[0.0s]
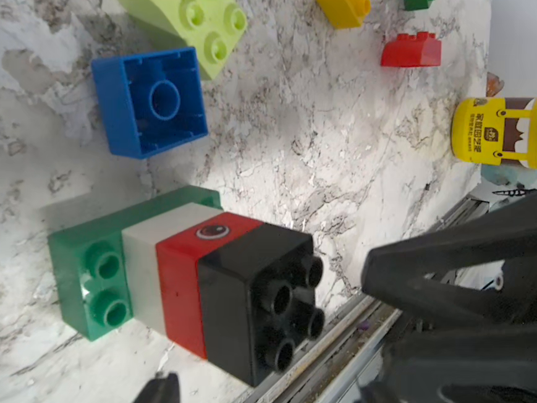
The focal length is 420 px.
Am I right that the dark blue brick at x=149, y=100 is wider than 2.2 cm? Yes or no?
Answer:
yes
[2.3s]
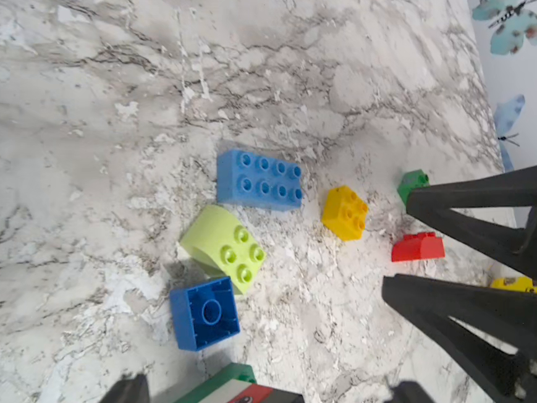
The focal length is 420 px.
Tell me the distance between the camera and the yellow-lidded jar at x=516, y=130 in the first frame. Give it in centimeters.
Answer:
45.0
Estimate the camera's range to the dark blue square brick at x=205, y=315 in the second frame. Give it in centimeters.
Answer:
24.7
